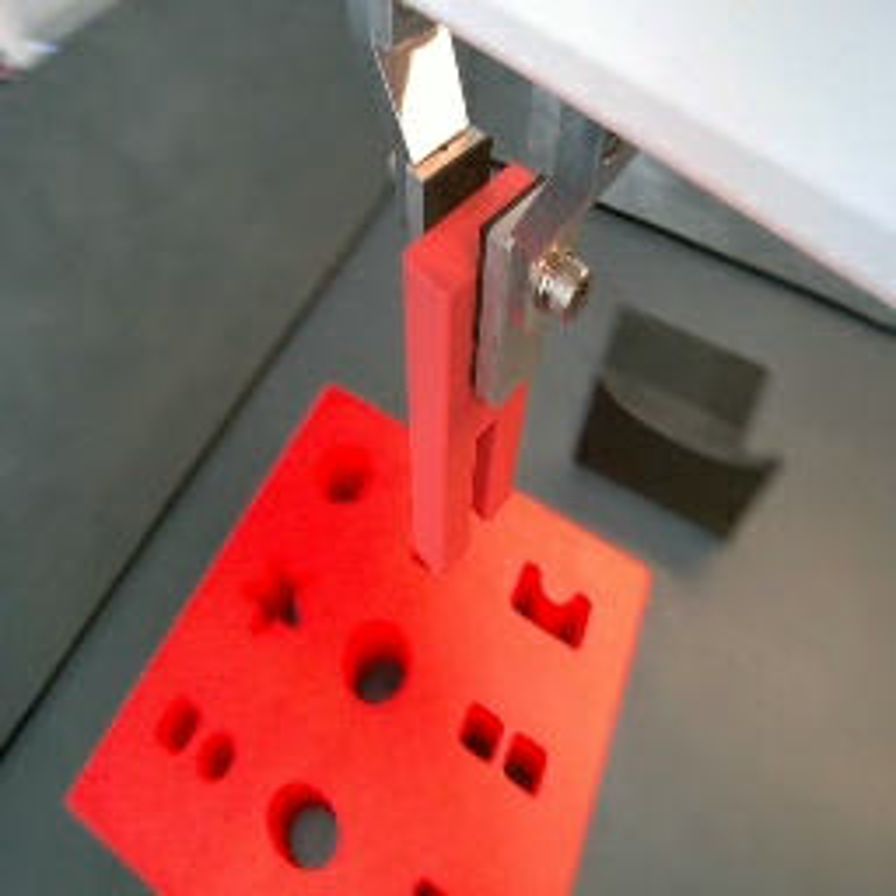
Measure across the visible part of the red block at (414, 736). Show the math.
Actual size: about 22.8 cm
Edge pixels: (190, 604), (582, 835)
Size in the image = sqrt((582 - 190)^2 + (835 - 604)^2) = 455 px
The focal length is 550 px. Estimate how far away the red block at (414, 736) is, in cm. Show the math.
Depth = focal length * actual size / size in the image = 550 * 22.8 / 455 = 27.6 cm
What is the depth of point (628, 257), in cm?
51.8
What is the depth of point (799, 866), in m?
0.301
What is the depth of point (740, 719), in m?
0.335
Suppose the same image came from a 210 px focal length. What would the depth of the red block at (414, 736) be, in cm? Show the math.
Depth = focal length * actual size / size in the image = 210 * 22.8 / 455 = 10.5 cm
